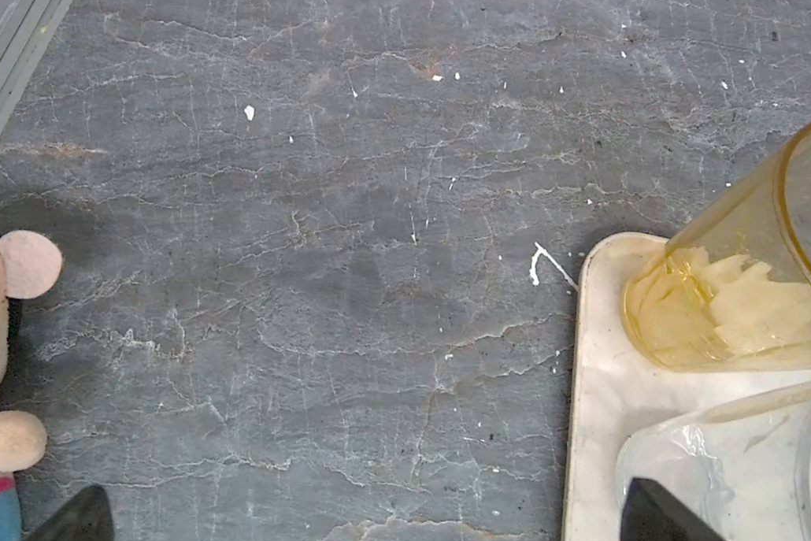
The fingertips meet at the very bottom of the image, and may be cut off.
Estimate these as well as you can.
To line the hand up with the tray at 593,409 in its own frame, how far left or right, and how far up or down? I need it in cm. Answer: Right 12.1 cm / down 12.6 cm.
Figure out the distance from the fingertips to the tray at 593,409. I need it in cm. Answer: About 23.1 cm.
